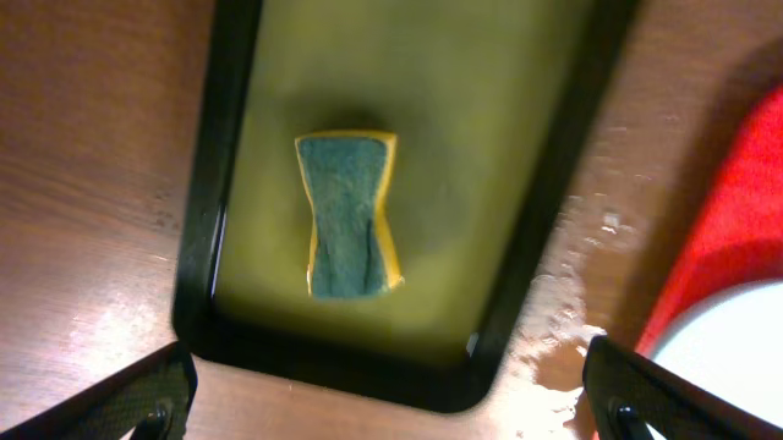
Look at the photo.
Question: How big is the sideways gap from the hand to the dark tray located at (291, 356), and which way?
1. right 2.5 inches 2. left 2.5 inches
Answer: 2

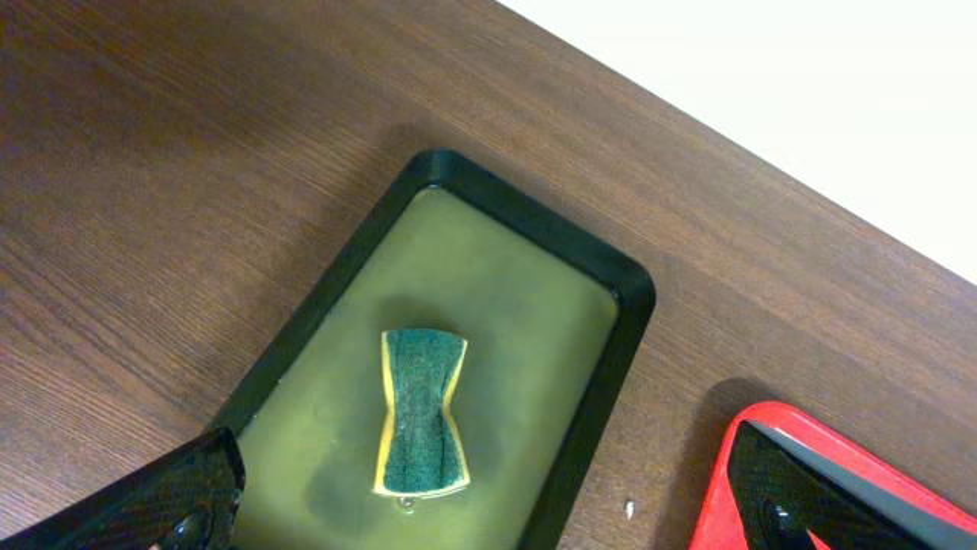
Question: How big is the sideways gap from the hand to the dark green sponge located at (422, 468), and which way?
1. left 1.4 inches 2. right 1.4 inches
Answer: 1

